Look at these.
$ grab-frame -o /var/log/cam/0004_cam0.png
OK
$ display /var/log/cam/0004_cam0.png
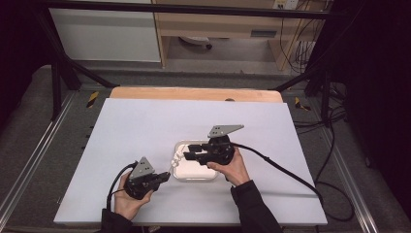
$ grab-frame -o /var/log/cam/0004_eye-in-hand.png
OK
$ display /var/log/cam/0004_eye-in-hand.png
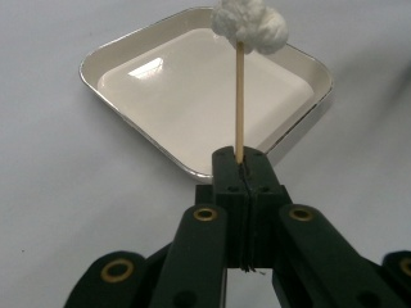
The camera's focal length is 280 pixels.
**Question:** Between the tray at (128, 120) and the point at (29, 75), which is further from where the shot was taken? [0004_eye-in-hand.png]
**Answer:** The point at (29, 75).

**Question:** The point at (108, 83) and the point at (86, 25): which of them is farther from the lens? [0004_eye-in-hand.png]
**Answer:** The point at (86, 25).

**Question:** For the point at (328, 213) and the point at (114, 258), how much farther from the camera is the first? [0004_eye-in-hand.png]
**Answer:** 10.5 cm.

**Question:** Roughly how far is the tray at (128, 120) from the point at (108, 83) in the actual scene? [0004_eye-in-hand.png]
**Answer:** 5.9 cm.

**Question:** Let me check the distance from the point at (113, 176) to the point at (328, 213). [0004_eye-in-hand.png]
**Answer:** 13.1 cm.

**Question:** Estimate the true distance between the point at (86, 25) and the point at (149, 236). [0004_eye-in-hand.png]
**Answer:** 21.8 cm.

